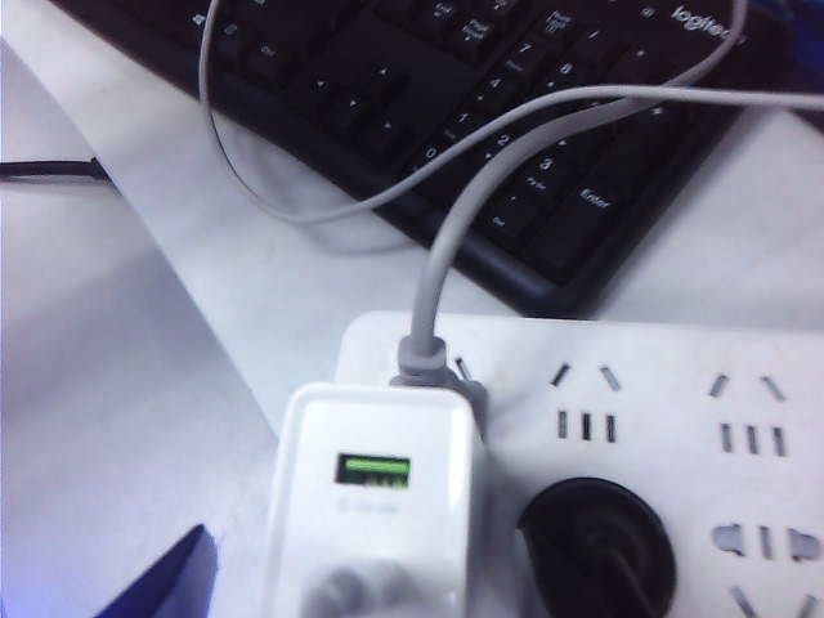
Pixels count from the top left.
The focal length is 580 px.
Which of the two, the charger at (x=376, y=502) or the keyboard at (x=365, y=86), is closer to the gripper's fingertips right now?
=> the charger
Considering the location of the keyboard at (x=365, y=86), what displacement along the camera's left/right, up/down and forward/back would the black round plug at (x=601, y=559) need to reach it?
=> left: 3 in, up: 6 in, forward: 4 in
